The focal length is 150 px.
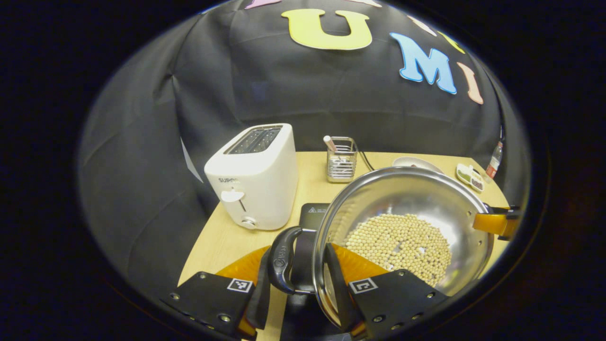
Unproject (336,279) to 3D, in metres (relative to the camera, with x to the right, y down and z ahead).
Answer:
(0.023, 0.081, 0.077)

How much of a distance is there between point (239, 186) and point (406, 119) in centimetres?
63.3

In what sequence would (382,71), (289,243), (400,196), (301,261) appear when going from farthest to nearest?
(382,71)
(400,196)
(301,261)
(289,243)

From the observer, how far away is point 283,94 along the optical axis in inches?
18.27

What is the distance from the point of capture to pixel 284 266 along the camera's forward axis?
10.2 centimetres

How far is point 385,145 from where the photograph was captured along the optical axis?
56.0 centimetres

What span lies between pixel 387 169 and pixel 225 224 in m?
0.36

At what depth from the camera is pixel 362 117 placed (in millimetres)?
499

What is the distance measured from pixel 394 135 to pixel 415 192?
421 mm

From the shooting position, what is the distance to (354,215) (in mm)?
210

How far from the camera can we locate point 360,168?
18.77 inches

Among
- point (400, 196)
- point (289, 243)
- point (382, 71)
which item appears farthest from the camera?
point (382, 71)

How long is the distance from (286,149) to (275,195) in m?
0.10

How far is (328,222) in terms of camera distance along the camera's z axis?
15.0 centimetres

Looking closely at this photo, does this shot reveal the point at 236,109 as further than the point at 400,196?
Yes

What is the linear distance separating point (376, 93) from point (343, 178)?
0.38 m

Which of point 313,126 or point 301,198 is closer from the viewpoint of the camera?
point 301,198

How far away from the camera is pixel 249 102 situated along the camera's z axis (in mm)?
477

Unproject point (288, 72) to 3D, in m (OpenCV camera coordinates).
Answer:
(-0.050, -0.392, 0.410)

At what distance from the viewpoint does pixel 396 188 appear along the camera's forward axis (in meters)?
0.21

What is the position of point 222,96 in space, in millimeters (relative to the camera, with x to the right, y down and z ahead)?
(-304, -327, 447)

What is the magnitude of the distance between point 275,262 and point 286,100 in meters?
0.53
